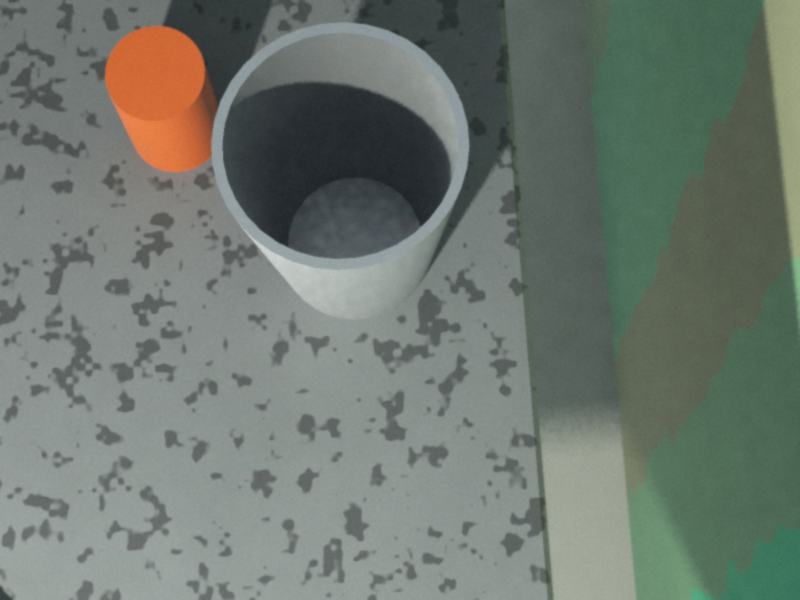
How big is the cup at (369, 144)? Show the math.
Physical size ≈ 6.9 cm
Endpoints: (254, 241), (448, 78)
Apparent size = √((448 - 254)² + (241 - 78)²) = 253 px
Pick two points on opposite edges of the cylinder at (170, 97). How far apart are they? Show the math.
Physical size ≈ 2.9 cm
Endpoints: (119, 114), (210, 84)
Apparent size = √((210 - 119)² + (114 - 84)²) = 96 px
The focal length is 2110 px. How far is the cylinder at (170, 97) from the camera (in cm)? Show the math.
Distance from the camera = focal length · physical size / apparent size = 2110 · 2.9 / 96 = 63.7 cm
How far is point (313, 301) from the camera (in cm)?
65.4
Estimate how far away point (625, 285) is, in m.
1.48
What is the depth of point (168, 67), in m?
0.64
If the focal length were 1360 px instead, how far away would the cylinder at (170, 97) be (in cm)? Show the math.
Distance from the camera = focal length · physical size / apparent size = 1360 · 2.9 / 96 = 41.1 cm
